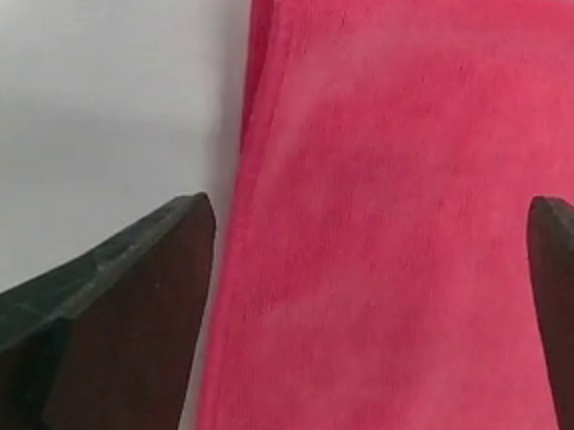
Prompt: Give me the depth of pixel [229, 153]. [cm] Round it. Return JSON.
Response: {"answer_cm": 23}

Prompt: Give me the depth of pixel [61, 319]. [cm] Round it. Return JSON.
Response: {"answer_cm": 10}

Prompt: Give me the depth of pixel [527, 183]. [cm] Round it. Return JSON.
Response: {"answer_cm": 25}

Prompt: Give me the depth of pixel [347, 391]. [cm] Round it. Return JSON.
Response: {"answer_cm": 25}

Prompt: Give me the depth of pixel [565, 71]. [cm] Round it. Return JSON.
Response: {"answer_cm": 25}

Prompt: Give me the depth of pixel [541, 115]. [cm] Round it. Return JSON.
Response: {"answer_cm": 25}

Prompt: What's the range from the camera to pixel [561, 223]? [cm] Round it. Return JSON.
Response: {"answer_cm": 14}

